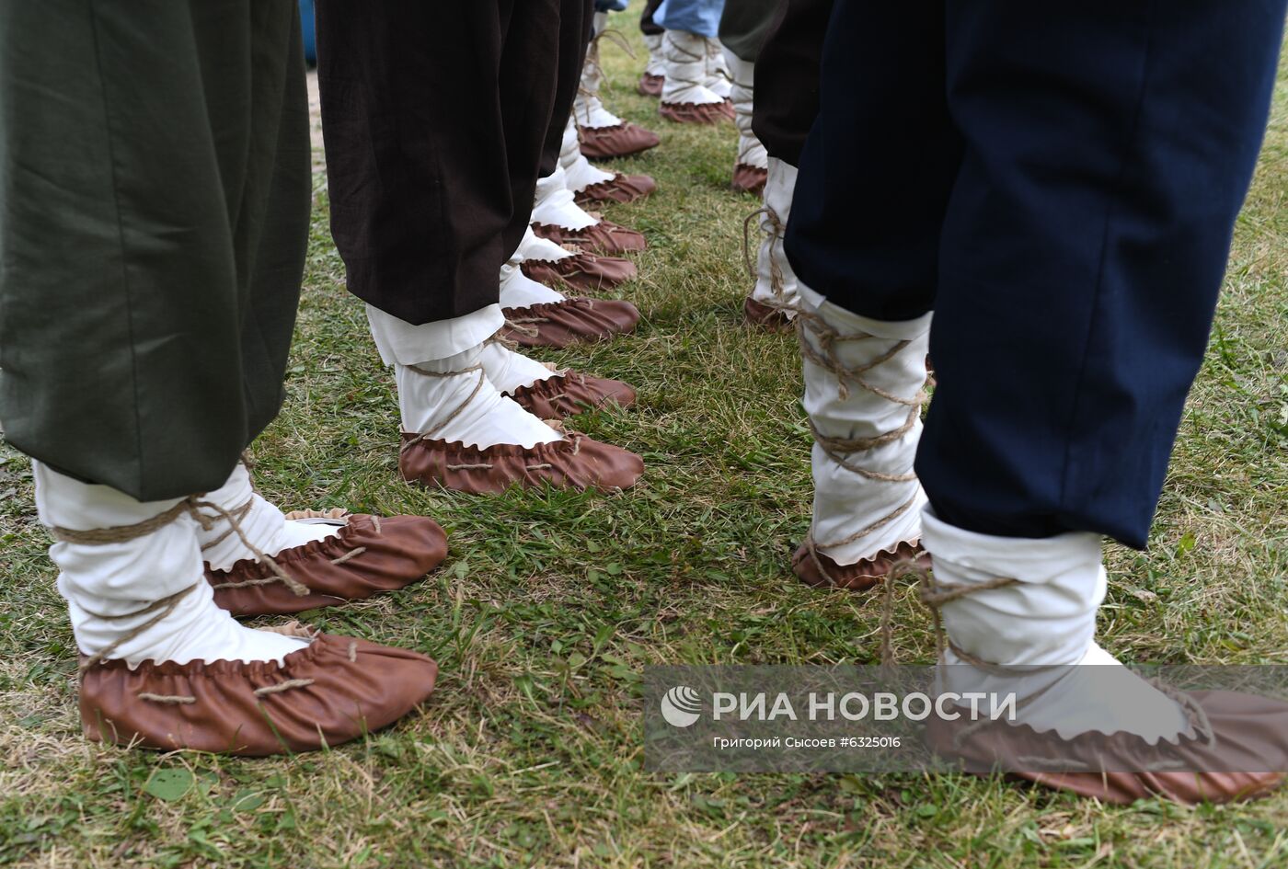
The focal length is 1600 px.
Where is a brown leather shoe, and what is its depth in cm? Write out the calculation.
Position in the image: (255, 699)
Endpoints: (83, 712), (433, 684)
Span in the image = √((433 − 83)² + (712 − 684)²) = 351 px
Physical span ≈ 28.9 cm
Depth = focal length × physical span ÷ span in the image = 1600 × 28.9 ÷ 351 = 131.7 cm
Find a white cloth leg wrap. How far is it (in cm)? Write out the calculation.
Position in the image: (858, 412)
Endpoints: (860, 317), (866, 556)
Span in the image = √((866 − 860)² + (556 − 317)²) = 239 px
Physical span ≈ 21.6 cm
Depth = focal length × physical span ÷ span in the image = 1600 × 21.6 ÷ 239 = 144.6 cm
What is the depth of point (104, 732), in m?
1.32
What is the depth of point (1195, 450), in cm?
173.3
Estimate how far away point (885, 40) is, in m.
1.23
